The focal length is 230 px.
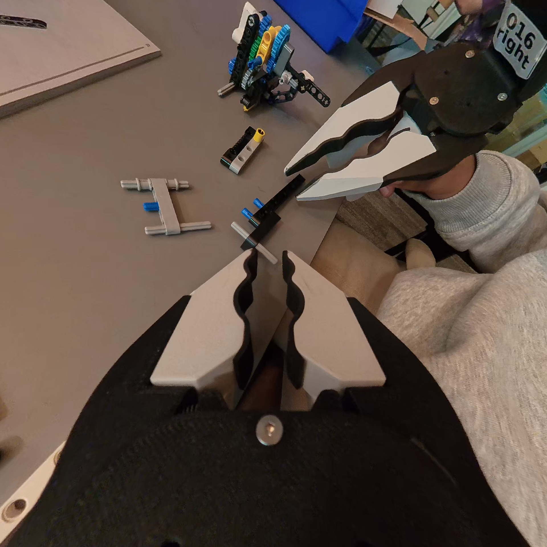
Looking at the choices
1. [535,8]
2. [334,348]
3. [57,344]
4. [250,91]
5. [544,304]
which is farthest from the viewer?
[250,91]

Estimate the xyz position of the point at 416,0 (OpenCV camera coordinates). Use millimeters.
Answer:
(1929, -3669, 3086)

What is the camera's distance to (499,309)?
15.9 cm

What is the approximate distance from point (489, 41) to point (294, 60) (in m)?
1.743

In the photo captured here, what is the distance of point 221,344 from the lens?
74 millimetres

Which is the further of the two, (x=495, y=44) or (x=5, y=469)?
(x=495, y=44)

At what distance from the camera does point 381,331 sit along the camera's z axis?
0.079 meters

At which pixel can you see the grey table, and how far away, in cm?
[74, 266], 11.5 cm

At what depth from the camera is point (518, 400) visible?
12.3 centimetres

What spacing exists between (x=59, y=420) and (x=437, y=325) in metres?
0.227

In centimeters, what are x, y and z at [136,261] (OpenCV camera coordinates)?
(-7.7, -0.7, 12.8)

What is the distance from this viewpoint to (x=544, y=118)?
296.6 cm

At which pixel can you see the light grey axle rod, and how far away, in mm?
(267,254), 163 mm

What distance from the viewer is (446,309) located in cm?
18.3

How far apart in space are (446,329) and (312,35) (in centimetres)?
44.5

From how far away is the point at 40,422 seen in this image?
0.299 feet

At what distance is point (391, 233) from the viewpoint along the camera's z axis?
1.592 metres

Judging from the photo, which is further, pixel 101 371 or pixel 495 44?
pixel 495 44

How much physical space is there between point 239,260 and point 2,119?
0.489 feet
